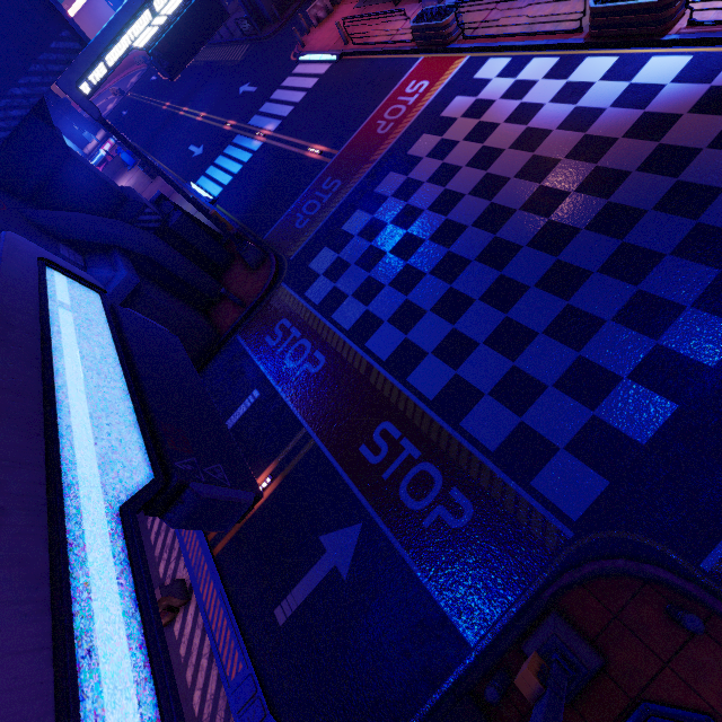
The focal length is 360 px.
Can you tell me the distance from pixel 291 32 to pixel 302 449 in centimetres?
3038

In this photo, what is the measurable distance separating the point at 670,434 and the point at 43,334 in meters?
8.55

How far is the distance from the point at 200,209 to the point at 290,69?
54.2 ft

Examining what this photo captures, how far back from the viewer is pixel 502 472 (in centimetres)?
730

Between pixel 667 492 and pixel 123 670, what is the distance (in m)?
7.64

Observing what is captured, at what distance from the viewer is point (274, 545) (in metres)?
9.12

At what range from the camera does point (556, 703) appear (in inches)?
143

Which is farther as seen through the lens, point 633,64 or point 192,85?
point 192,85

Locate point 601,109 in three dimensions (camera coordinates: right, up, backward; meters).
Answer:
(6.55, 6.83, -9.82)

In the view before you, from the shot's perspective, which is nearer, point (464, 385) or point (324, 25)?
point (464, 385)

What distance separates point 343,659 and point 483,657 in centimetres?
283

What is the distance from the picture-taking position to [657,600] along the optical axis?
5383 millimetres

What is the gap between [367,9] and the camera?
66.2 ft

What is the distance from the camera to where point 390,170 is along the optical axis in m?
13.3

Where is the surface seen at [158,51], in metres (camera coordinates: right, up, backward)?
(-5.54, 8.47, -9.88)

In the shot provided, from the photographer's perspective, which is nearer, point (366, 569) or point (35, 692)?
point (35, 692)

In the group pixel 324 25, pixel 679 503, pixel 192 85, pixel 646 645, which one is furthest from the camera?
pixel 192 85

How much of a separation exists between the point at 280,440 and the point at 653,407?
28.6 ft

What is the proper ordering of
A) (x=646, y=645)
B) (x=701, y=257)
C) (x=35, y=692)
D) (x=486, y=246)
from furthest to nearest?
(x=486, y=246)
(x=701, y=257)
(x=646, y=645)
(x=35, y=692)

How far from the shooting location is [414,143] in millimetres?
13250

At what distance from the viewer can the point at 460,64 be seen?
1391 centimetres

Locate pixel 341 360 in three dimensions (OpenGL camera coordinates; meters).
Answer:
(-0.58, 0.02, -10.61)

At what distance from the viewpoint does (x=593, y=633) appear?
18.2 feet
